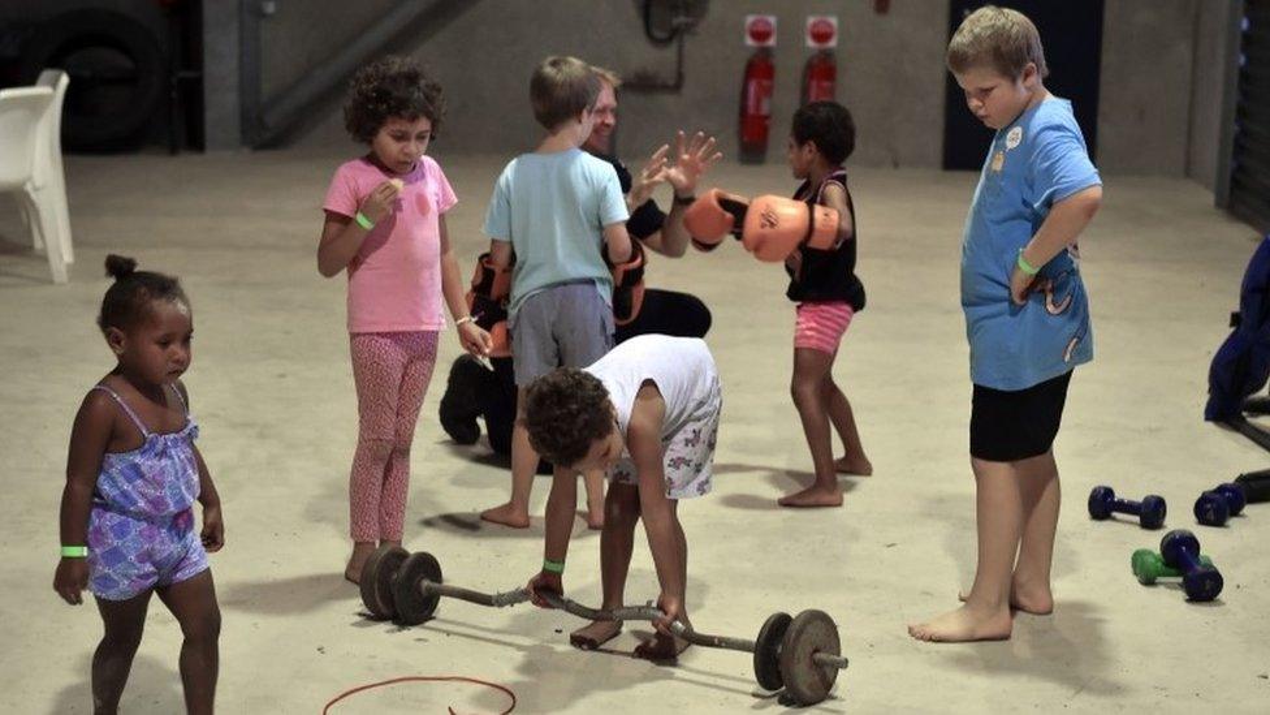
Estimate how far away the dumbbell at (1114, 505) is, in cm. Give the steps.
Edge pixels: (1087, 501), (1166, 514)
True span ≈ 22.0 cm
Apparent span = sqrt((1166 - 1087)^2 + (514 - 501)^2) = 80 px
Focal length ≈ 3570 px
Distance from the camera = focal length * true span / apparent span = 3570 * 22.0 / 80 = 981.8 cm
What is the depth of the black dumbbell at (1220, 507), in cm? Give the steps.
Edge pixels: (1194, 504), (1246, 504)
True span ≈ 14.3 cm
Apparent span = 1246 - 1194 = 52 px
Distance from the camera = focal length * true span / apparent span = 3570 * 14.3 / 52 = 981.8 cm
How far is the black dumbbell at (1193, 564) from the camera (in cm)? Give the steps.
Edge pixels: (1169, 531), (1214, 600)
True span ≈ 19.9 cm
Apparent span = sqrt((1214 - 1169)^2 + (600 - 531)^2) = 82 px
Distance from the camera = focal length * true span / apparent span = 3570 * 19.9 / 82 = 866.4 cm
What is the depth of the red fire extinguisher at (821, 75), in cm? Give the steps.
Edge pixels: (821, 49), (818, 101)
True span ≈ 34.8 cm
Apparent span = sqrt((821 - 818)^2 + (101 - 49)^2) = 52 px
Distance from the camera = focal length * true span / apparent span = 3570 * 34.8 / 52 = 2389.2 cm
